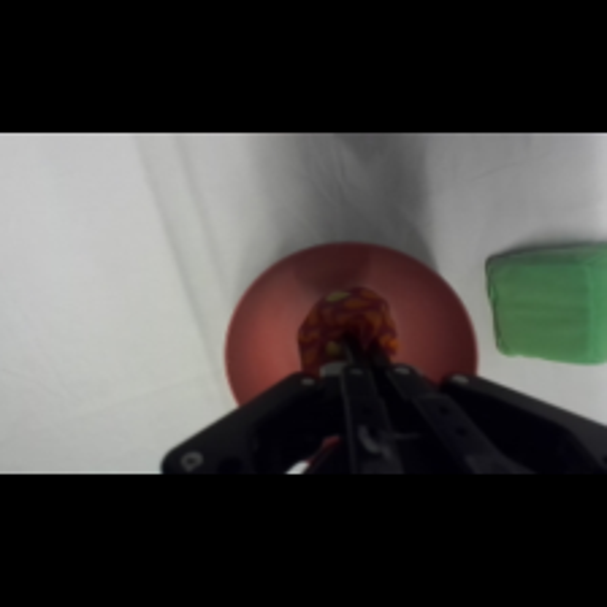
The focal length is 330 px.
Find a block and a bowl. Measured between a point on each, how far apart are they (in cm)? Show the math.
Block: at (548, 302), depth: about 22.5 cm
Bowl: at (272, 340), depth: about 28.3 cm
Offset across the image: about 19.8 cm
Depth offset = 28.3 - 22.5 = 5.8 cm
Distance = sqrt(offset across the image^2 + depth offset^2) = sqrt(19.8^2 + 5.8^2) = 20.6 cm
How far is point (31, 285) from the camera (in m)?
0.309
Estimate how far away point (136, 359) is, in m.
0.318
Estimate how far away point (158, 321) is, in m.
0.304
